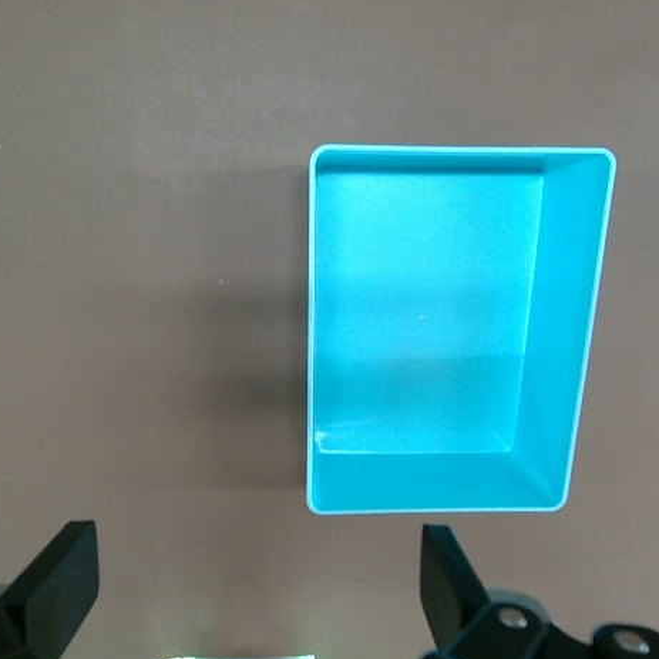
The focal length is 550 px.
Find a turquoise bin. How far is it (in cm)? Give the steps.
Location: (457, 254)
Edge pixels: (309, 329), (591, 331)
Apparent size = sqrt((591 - 309)**2 + (331 - 329)**2) = 282 px
True size ~ 25.6 cm
Distance from the camera = focal length * true size / apparent size = 550 * 25.6 / 282 = 49.9 cm
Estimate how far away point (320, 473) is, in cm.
55.9
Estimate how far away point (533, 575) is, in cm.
64.2
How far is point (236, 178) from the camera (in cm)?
52.1
